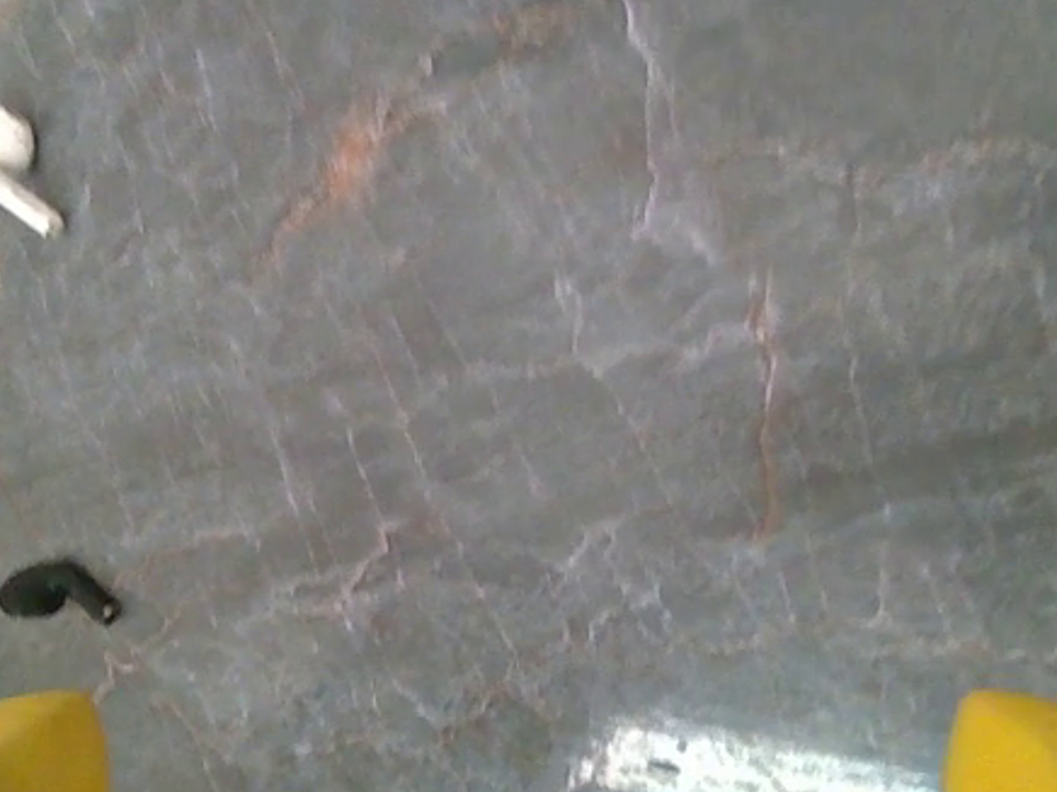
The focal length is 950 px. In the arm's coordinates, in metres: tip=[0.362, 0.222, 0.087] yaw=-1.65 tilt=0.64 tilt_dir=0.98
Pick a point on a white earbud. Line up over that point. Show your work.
White earbud: pixel (10, 168)
Spot straight below the gripper: (760, 543)
Offset right in the image ≈ -0.184 m
Offset up in the image ≈ 0.066 m
Image right, in the arm's axes = (cos(yaw), sin(yaw)) = (cos(-1.65), sin(-1.65)) = (-0.079, -0.997)
Image up, in the arm's axes = (-sin(yaw), cos(yaw)) = (0.997, -0.079)
Move = offset right * image right + offset up * image up = -0.184 * (-0.079, -0.997) + 0.066 * (0.997, -0.079) = (0.080, 0.178) m
New position = tip + move = (0.362, 0.222) + (0.080, 0.178) = (0.442, 0.400) m
Length of the move = sqrt(0.080^2 + 0.178^2) = 0.195 m
Lined up before moving (within 0.02 m)? 0.195 >= 0.02, so no
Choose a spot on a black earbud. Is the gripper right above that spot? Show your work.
Black earbud: pixel (59, 592)
Spot straight below the gripper: (760, 543)
Offset right in the image ≈ -0.182 m
Offset up in the image ≈ -0.043 m
Image right, in the arm's axes = (cos(yaw), sin(yaw)) = (cos(-1.65), sin(-1.65)) = (-0.079, -0.997)
Image up, in the arm's axes = (-sin(yaw), cos(yaw)) = (0.997, -0.079)
Move = offset right * image right + offset up * image up = -0.182 * (-0.079, -0.997) + (-0.043) * (0.997, -0.079) = (-0.028, 0.185) m
New position = tip + move = (0.362, 0.222) + (-0.028, 0.185) = (0.334, 0.407) m
Length of the move = sqrt((-0.028)^2 + 0.185^2) = 0.187 m
Lined up (within 0.02 m)? 0.187 >= 0.02, so no
